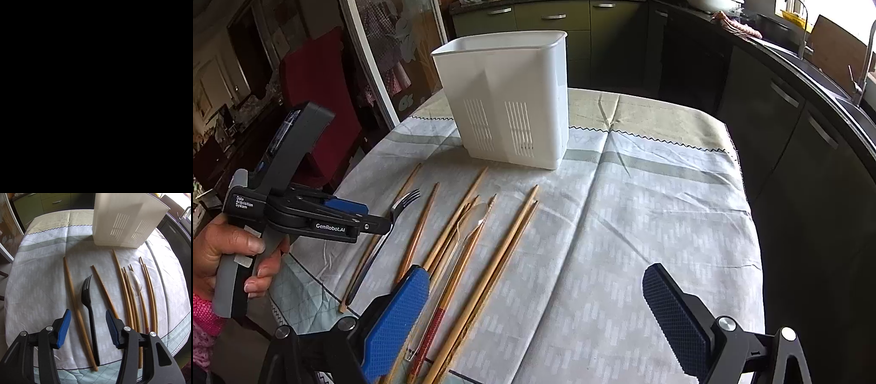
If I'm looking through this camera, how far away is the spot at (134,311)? 16.3 cm
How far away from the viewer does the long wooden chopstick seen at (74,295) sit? 15.5 cm
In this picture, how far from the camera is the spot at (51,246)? 18.1 cm
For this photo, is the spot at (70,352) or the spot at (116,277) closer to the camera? The spot at (70,352)
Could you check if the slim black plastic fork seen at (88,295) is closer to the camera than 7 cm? No
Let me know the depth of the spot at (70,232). 20.2 cm
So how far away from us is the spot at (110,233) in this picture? 16.1 cm
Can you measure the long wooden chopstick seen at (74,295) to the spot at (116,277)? 9.0 cm
